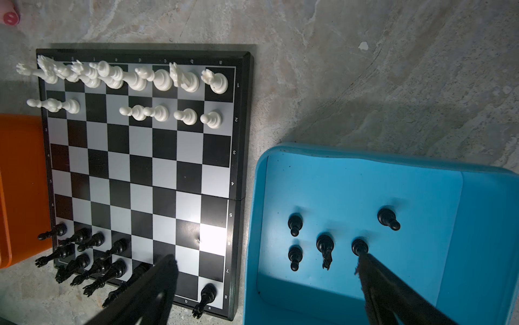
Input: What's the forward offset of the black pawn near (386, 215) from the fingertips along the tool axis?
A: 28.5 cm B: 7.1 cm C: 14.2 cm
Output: B
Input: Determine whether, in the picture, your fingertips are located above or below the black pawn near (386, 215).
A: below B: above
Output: A
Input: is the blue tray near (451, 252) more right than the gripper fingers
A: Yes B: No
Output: A
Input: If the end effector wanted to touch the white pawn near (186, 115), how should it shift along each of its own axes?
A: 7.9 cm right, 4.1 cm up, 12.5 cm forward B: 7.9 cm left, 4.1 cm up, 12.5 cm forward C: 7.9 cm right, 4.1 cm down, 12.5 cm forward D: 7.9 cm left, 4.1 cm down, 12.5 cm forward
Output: B
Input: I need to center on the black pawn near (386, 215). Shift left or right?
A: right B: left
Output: A
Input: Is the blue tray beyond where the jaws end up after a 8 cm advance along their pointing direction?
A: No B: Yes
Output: A
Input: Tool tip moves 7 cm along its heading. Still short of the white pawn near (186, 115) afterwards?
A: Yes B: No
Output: A
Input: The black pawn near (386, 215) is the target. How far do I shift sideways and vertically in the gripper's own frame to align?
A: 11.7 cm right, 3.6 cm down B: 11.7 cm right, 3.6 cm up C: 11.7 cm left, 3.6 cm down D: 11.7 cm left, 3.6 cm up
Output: A
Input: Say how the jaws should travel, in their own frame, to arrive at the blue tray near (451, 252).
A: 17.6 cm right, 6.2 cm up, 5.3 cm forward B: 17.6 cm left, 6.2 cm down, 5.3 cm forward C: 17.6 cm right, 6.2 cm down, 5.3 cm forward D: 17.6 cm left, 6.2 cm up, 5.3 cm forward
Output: C
